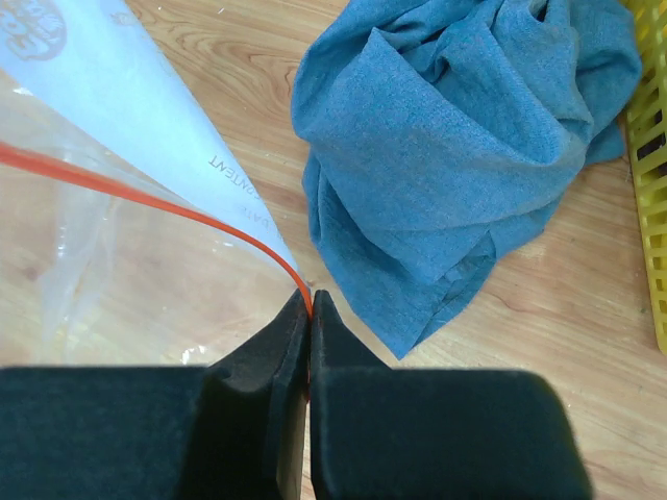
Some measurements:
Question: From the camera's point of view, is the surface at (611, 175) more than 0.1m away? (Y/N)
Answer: Y

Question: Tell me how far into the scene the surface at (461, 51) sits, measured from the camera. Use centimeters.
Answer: Around 20.0cm

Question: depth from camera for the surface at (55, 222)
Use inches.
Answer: Around 14.9in

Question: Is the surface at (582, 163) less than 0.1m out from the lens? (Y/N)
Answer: N

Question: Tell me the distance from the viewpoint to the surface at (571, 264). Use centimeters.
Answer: Around 29.7cm

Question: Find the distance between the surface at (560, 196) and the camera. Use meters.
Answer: Around 0.250m

